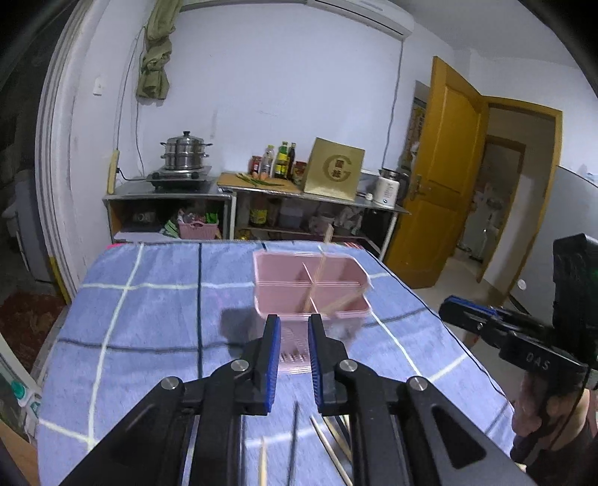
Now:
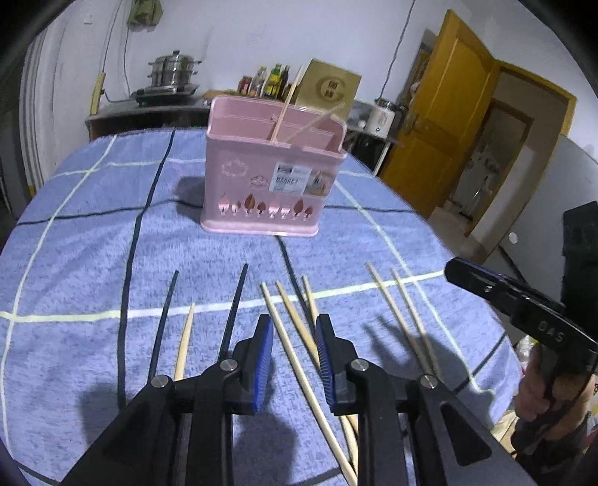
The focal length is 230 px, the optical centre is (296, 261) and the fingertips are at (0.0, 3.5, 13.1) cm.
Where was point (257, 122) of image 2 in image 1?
[296, 287]
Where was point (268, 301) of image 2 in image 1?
[317, 428]
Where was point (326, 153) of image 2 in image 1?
[355, 315]
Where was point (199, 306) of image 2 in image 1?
[268, 438]
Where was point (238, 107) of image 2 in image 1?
[273, 263]
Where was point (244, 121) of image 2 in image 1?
[284, 288]
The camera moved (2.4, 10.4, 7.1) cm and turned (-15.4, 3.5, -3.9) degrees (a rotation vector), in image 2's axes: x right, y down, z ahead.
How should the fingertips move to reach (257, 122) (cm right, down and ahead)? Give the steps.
Same point in image 1: (296, 287)
Lens distortion: too large to triangulate
Depth ≈ 21.2 cm
Right of the camera ≈ -4.2 cm
Down from the camera ≈ -15.0 cm
Offset = (right, down, depth) - fingertips = (-4.2, -15.0, 21.2) - (0.0, 3.5, 13.1) = (-4.2, -18.5, 8.1) cm
If I closed now, would that point be between the fingertips? no
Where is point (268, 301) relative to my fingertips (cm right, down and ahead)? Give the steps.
Same point in image 1: (317, 428)
Lens distortion: too large to triangulate
Depth ≈ 20.3 cm
Right of the camera = (x - centre x) · depth / focal length = (268 - 296) · 20.3 / 230 = -2.5 cm
Down from the camera = (y - centre y) · depth / focal length = (301 - 261) · 20.3 / 230 = 3.5 cm
Offset = (right, down, depth) - fingertips = (-2.5, 3.5, 20.3) - (0.0, 3.5, 13.1) = (-2.5, 0.0, 7.2) cm
If I closed now, would that point be between the fingertips? no
